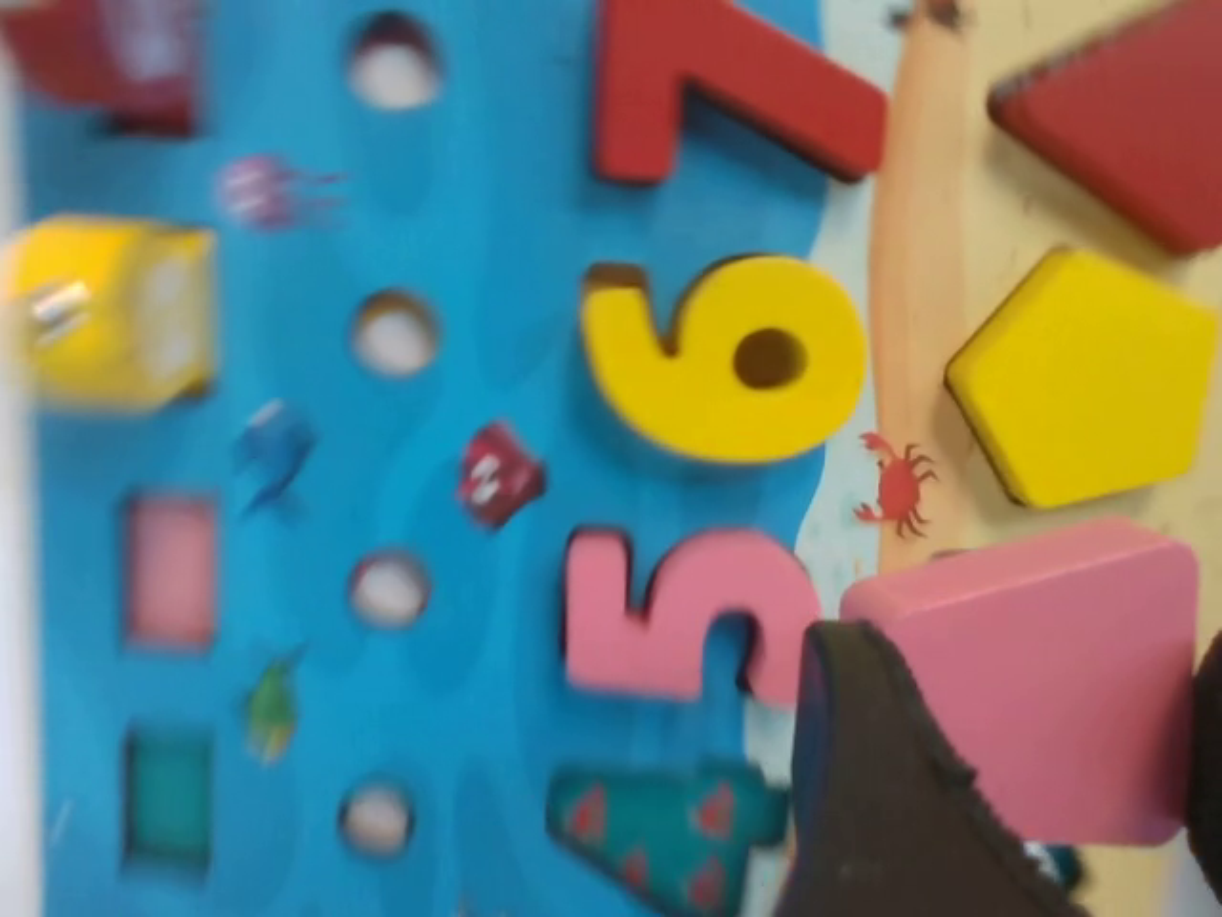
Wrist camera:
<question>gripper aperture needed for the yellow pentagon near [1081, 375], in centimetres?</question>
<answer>3.5</answer>
